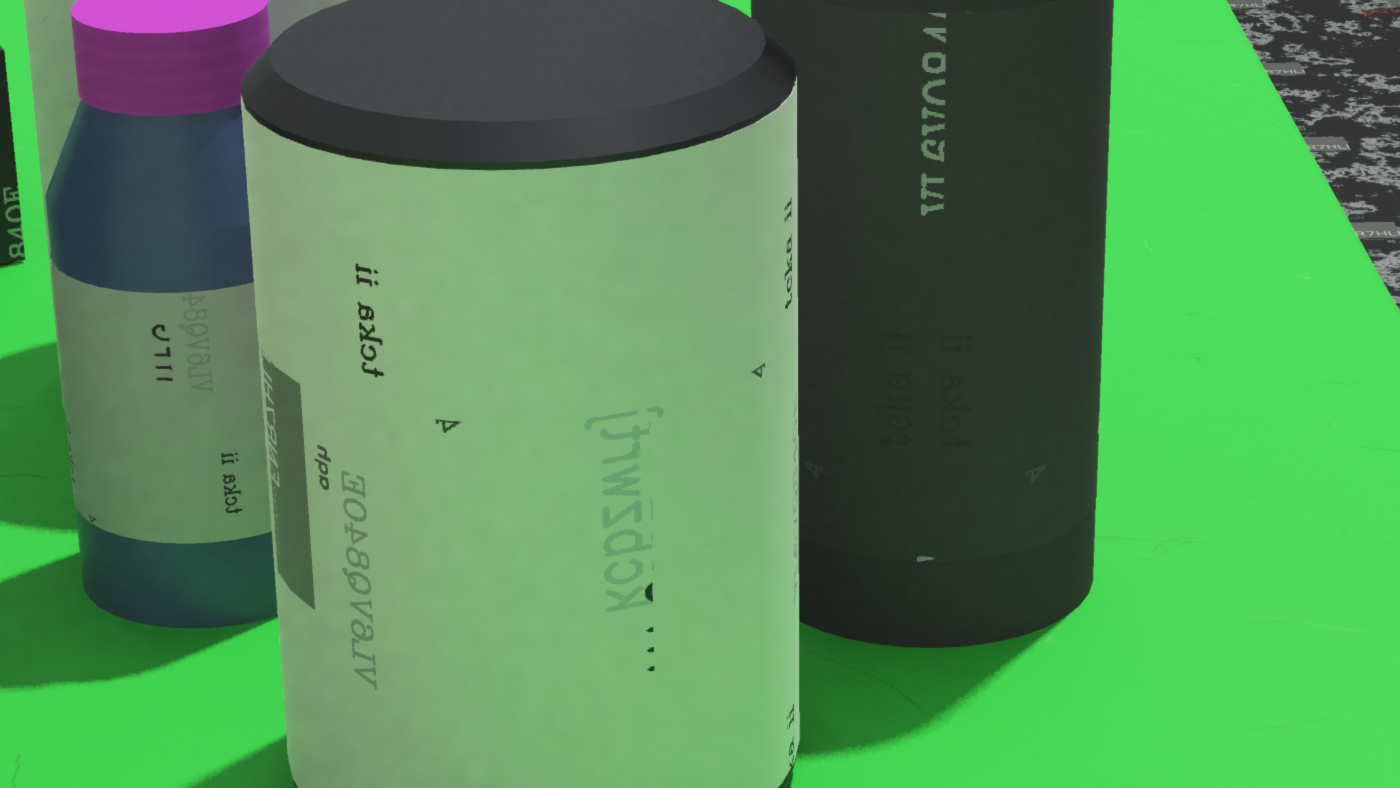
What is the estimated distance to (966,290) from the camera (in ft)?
1.635

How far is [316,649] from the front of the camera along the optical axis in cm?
45.5

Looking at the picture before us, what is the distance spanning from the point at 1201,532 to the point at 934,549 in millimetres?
65

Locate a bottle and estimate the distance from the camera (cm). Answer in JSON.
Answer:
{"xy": [163, 314], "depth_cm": 51.0}

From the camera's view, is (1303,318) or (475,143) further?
(1303,318)

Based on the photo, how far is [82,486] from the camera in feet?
1.747

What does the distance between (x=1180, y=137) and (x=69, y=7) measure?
282 mm

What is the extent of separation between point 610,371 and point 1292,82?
11.277 feet

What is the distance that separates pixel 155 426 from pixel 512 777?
104 mm

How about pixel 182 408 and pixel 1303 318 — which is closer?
pixel 182 408

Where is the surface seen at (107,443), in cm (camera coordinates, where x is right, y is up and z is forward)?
(-9.3, -0.8, 52.3)

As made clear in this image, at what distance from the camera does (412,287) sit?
1.384 ft

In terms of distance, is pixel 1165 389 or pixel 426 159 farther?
pixel 1165 389

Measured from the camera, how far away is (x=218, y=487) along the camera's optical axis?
0.522 metres

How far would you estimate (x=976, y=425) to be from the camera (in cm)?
50.7

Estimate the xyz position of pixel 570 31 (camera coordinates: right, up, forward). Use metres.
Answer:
(-0.017, 0.049, 0.450)

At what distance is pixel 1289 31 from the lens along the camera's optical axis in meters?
3.959

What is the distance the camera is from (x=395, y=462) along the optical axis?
43.3cm
